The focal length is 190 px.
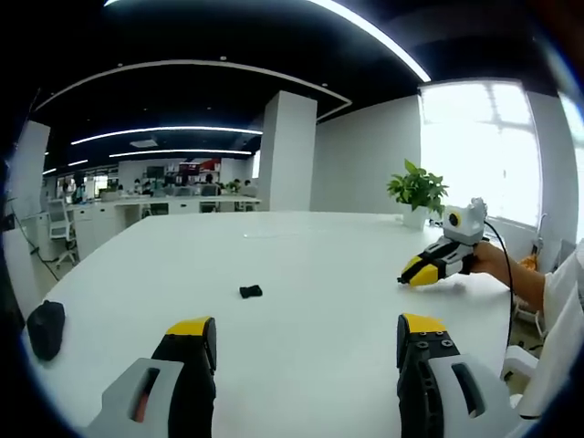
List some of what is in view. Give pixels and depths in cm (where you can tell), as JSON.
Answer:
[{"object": "table", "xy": [302, 265], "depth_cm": 37.0}, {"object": "potted plant", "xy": [417, 192], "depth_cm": 90.1}, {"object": "bright window", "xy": [474, 146]}]

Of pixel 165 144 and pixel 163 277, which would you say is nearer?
pixel 163 277

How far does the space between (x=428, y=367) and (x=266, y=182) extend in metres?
3.178

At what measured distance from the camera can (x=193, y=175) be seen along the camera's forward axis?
15.804ft

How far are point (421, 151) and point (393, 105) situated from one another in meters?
0.934

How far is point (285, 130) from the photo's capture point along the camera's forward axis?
2.850 meters

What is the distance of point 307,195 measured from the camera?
3284mm

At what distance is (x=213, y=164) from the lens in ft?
16.358

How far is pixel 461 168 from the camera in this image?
5.402 ft

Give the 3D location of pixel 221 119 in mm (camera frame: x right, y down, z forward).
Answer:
(-1945, -2684, 3869)

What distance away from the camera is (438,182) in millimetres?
843

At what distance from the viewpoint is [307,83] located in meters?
2.413

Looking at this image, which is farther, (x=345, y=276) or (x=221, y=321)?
(x=345, y=276)

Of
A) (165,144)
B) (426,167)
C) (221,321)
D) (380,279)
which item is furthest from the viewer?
(165,144)

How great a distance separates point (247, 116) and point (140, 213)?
3182mm

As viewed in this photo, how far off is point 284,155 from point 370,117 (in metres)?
1.638

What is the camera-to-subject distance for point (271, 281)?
0.292 m

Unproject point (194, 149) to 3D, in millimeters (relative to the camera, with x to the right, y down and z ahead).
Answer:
(-3215, -2449, 4843)
